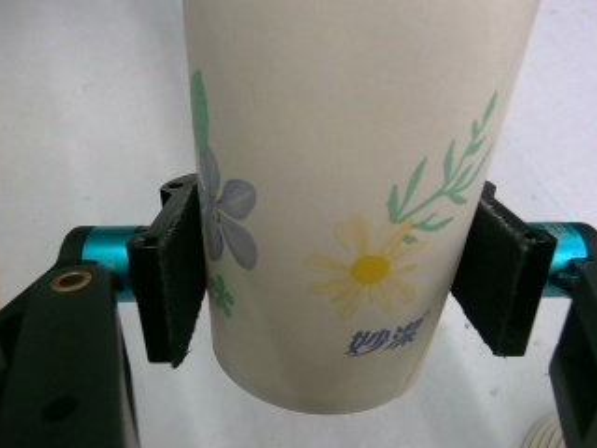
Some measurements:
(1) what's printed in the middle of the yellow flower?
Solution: A darker, solid yellow center with paler yellow petals around it.
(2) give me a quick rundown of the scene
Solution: A gripper with black pads and teal fittings is on both sides of a pale paper cup with a floral print. The background is a plain whitish surface, with part of a ridged, light-colored round object at the bottom right corner.
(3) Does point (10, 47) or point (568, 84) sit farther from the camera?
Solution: point (568, 84)
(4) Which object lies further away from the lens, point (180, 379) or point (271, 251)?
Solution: point (180, 379)
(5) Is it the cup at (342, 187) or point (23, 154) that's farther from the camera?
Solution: point (23, 154)
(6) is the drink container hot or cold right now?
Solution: Can't tell its temperature from a photo.
